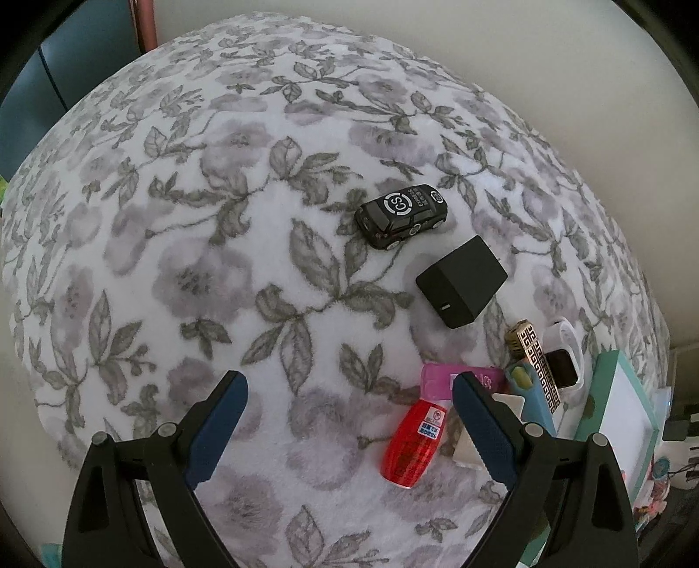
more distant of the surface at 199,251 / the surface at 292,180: the surface at 292,180
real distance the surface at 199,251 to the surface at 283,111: 160 mm
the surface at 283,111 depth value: 206 mm
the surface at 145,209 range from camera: 159 mm
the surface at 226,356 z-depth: 144 mm
